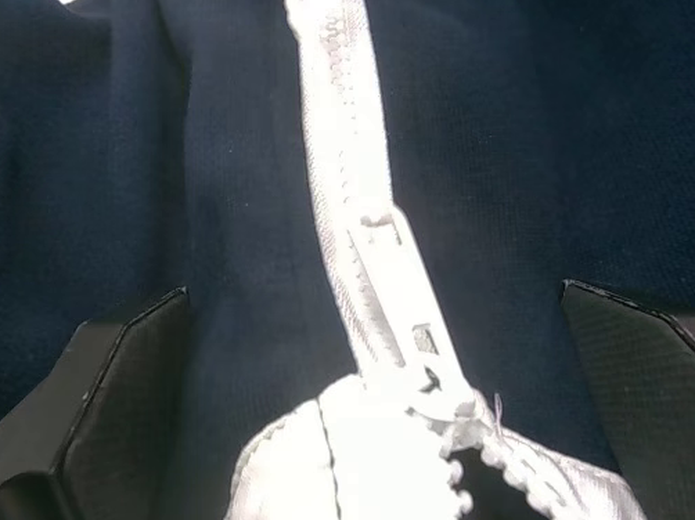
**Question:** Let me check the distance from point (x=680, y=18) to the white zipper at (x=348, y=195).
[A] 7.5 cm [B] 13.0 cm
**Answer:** A

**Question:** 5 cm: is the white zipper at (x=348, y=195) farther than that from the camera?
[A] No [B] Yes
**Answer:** B

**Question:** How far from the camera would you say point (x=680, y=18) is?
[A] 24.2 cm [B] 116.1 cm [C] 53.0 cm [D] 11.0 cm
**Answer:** D

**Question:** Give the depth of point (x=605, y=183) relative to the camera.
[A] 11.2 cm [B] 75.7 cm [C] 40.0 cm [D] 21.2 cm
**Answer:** A

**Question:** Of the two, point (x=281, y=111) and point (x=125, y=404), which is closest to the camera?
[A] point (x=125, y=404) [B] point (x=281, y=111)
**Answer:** A

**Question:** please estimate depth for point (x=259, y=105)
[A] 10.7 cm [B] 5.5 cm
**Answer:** A

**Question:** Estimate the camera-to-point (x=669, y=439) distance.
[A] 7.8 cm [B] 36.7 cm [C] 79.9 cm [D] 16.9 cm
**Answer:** A

